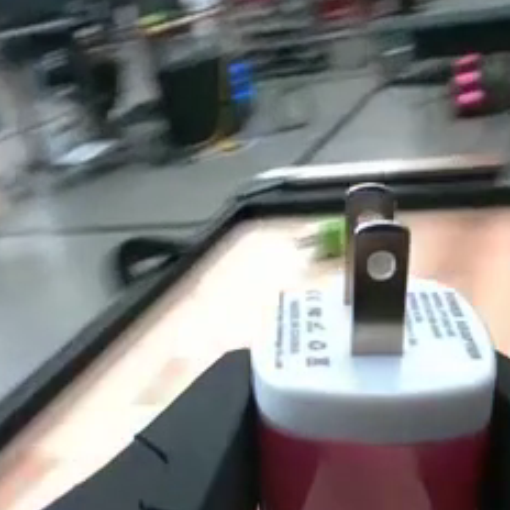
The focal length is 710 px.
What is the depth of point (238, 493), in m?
0.076
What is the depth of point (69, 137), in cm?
441.5
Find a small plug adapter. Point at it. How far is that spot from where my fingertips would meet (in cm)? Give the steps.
Where the fingertips would meet: at (369, 374), depth ≈ 11.0 cm
Small plug adapter: at (374, 425), depth ≈ 8.0 cm
Forward = object depth - fingertip depth = 8.0 - 11.0 = -3.0 cm
Right of the fingertips ≈ -0.2 cm
Down from the fingertips ≈ 0.1 cm
Straight-line distance = √(forward² + right² + down²) = √((-3.0)² + (-0.2)² + 0.1²) = 3.0 cm
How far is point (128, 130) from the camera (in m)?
4.568
